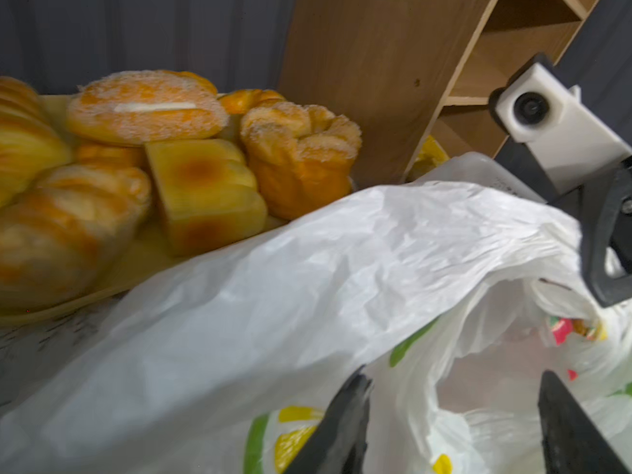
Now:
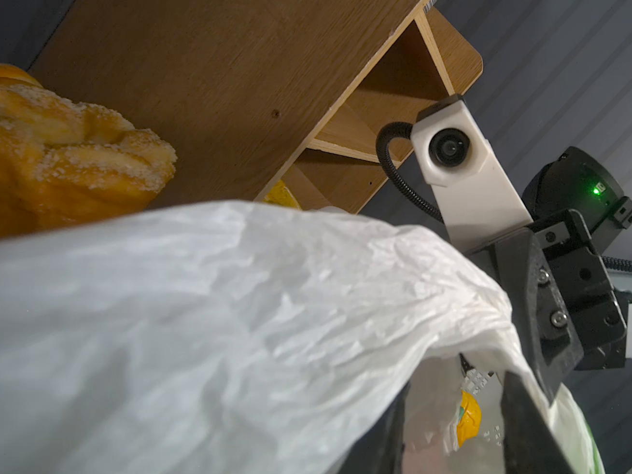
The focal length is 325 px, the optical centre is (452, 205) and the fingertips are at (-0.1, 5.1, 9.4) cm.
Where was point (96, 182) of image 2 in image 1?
[324, 157]
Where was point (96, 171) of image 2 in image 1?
[322, 150]
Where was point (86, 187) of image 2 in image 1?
[319, 161]
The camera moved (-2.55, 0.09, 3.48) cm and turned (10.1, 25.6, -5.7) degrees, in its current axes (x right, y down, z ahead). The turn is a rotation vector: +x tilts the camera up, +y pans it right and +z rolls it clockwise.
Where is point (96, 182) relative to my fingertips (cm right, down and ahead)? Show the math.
Match in image 1: (324, 157)
Lens distortion: small
Without the rotation = (324, 157) rotated by (-10.1, -25.6, 5.7) degrees = (113, 183)
Parallax in x = 113 - 96 = 17 px
Pixels from centre = 113 - 452 = -339 px
Depth = (focal length * move right - pixels from centre * move ahead) / parallax = (325 * (-2.55) - (-339) * 3.48) / 17 = (-828.75 - (-1179.72)) / 17 = 350.97 / 17 = 20.6 cm
Right of the camera = (x - centre x) * depth / focal length = (96 - 452) * 20.6 / 325 = -22.6 cm
Down from the camera = (y - centre y) * depth / focal length = (182 - 205) * 20.6 / 325 = -1.5 cm
From the fingertips = (right, down, depth) - fingertips = (-22.6, -1.5, 20.6) - (-0.1, 5.1, 9.4) = (-22.5, -6.6, 11.2) cm
Between the fingers? no
